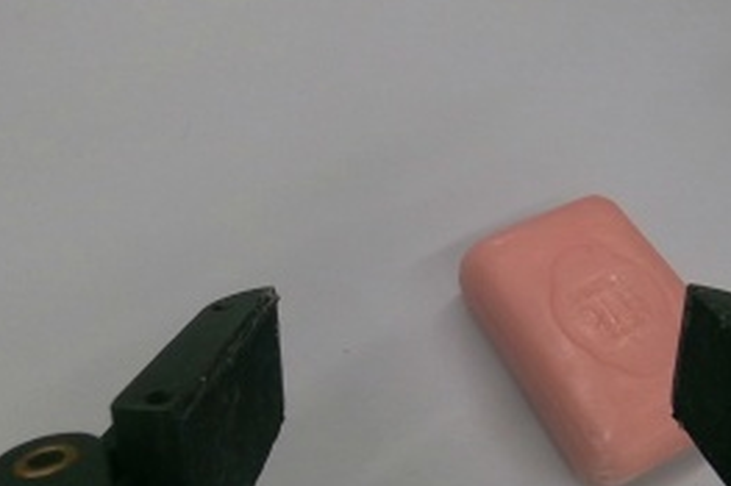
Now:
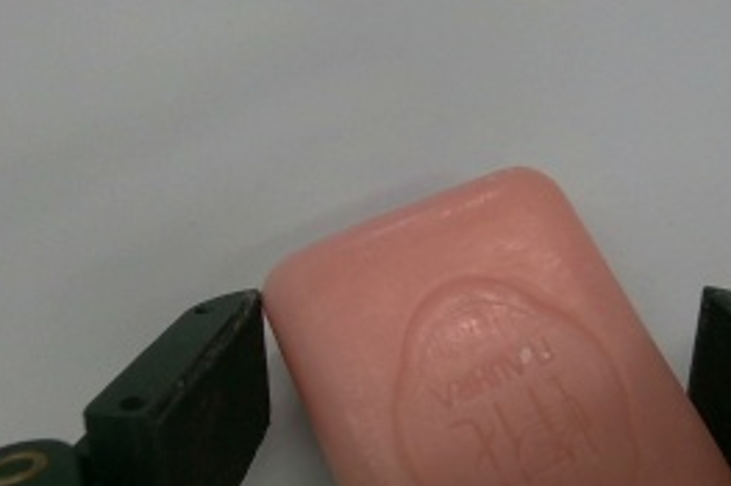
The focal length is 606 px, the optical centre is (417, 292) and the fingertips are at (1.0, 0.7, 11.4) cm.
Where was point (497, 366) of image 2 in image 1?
[600, 282]
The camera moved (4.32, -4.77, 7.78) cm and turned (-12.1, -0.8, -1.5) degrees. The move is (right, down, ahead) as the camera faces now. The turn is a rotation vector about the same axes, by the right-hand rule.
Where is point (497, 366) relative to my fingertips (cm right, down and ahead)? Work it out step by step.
Same point in image 1: (600, 282)
Lens distortion: small
Without the rotation = (600, 282) rotated by (12.1, 0.8, 1.5) degrees = (616, 156)
Parallax in y = 156 - 366 = -210 px
Pixels from centre = 156 - 292 = -136 px
Depth = (focal length * move down - pixels from centre * move ahead) / parallax = (606 * (-4.77) - (-136) * 7.78) / (-210) = (-2890.62 - (-1058.08)) / (-210) = -1832.54 / (-210) = 8.7 cm
Right of the camera = (x - centre x) * depth / focal length = (497 - 417) * 8.7 / 606 = 1.1 cm
Down from the camera = (y - centre y) * depth / focal length = (366 - 292) * 8.7 / 606 = 1.1 cm
Offset = (right, down, depth) - fingertips = (1.1, 1.1, 8.7) - (1.0, 0.7, 11.4) = (0.1, 0.4, -2.7) cm
Would closing now pinch that exact spot? maybe
